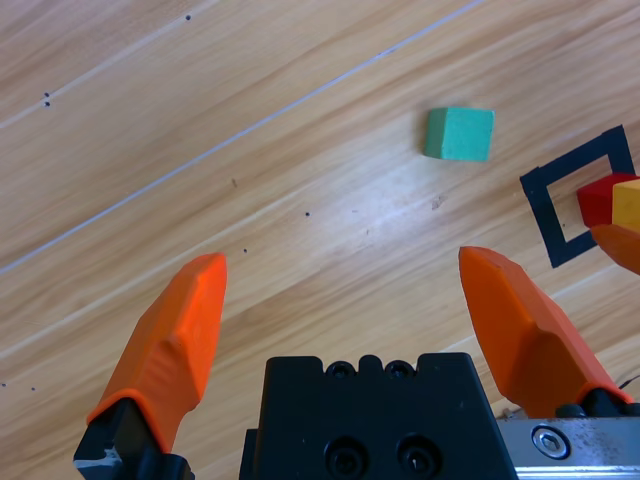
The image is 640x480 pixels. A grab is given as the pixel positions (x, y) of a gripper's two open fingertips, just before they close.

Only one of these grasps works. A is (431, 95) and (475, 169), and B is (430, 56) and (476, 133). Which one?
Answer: A

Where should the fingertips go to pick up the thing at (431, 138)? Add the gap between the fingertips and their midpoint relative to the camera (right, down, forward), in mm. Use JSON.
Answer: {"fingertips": [[417, 98], [482, 170]], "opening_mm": 86, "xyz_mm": [114, -92, 337]}

